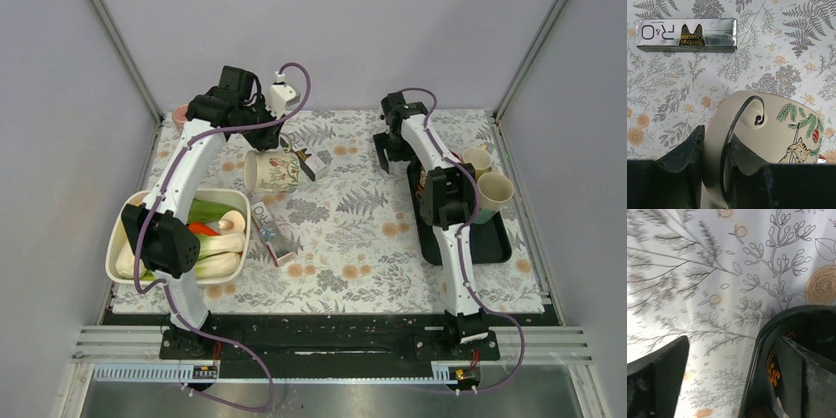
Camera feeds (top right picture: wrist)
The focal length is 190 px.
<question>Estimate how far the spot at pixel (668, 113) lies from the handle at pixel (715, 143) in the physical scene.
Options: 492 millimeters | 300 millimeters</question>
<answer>300 millimeters</answer>
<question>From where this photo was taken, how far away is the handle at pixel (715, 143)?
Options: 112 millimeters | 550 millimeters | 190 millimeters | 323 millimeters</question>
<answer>112 millimeters</answer>
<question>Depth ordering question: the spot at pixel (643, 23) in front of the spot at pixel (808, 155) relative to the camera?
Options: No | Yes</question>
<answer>No</answer>
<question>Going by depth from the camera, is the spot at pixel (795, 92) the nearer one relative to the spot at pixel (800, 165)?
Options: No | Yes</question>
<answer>No</answer>
